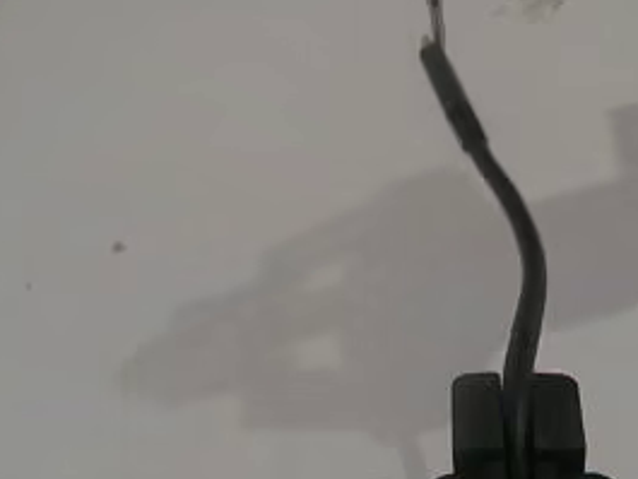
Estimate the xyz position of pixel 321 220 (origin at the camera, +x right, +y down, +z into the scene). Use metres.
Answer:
(0.002, -0.007, 0.370)

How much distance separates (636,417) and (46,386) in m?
0.212

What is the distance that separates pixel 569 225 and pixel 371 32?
5.92 inches

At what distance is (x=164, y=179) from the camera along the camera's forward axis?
413 millimetres

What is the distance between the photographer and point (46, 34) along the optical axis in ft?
1.661

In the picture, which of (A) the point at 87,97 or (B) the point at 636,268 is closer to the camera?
(B) the point at 636,268

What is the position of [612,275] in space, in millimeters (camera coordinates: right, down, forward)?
(98, 12, 308)

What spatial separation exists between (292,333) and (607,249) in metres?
0.114

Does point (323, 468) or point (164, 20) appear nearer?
point (323, 468)

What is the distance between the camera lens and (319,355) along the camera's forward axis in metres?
0.331

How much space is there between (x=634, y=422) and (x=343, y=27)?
241mm

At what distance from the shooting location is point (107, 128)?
44.5 cm

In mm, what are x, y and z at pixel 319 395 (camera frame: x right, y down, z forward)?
(0, 53, 320)

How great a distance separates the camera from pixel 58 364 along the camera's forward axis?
1.201ft

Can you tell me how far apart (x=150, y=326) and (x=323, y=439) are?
89mm

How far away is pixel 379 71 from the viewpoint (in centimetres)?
41.5

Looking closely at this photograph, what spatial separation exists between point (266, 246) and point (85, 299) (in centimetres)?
7.3

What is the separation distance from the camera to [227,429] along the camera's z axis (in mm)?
324

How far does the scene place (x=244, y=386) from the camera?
1.093ft

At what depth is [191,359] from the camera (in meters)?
0.348
